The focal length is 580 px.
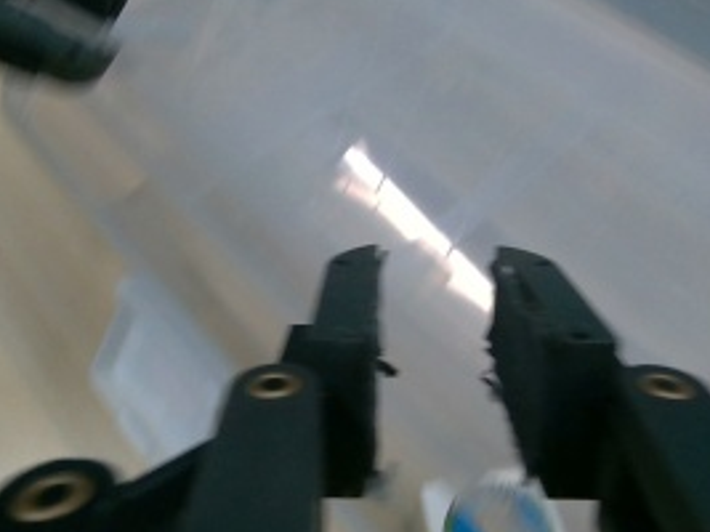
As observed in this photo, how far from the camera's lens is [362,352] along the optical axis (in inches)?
3.17

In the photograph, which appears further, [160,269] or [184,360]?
[160,269]

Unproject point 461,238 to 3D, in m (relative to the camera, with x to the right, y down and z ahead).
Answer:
(0.062, -0.016, 0.333)

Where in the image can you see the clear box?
[650,115]

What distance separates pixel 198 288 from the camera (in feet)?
1.026

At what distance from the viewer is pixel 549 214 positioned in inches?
13.53

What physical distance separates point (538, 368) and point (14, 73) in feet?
0.567

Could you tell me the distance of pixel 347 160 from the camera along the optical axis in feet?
1.181

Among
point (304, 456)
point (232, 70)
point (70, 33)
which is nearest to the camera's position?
point (304, 456)

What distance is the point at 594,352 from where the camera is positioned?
0.076m

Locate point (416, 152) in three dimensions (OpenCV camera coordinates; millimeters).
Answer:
(39, -72, 365)

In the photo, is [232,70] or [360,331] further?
[232,70]

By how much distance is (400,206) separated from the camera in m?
0.344

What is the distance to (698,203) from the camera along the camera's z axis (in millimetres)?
351

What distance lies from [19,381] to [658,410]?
0.972ft

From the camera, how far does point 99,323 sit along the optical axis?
302 millimetres

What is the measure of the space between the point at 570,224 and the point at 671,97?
0.483 feet

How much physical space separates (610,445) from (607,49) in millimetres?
424
